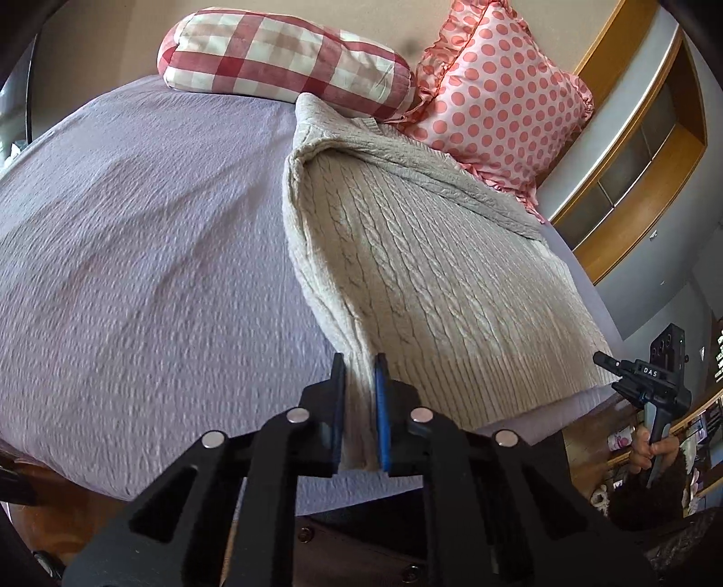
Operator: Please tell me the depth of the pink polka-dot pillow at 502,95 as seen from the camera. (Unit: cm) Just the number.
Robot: 39.6
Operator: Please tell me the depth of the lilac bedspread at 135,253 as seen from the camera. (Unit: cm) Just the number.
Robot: 10.8
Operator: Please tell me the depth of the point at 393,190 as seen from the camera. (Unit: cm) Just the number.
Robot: 25.9
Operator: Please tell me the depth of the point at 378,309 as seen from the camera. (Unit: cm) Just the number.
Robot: 15.5
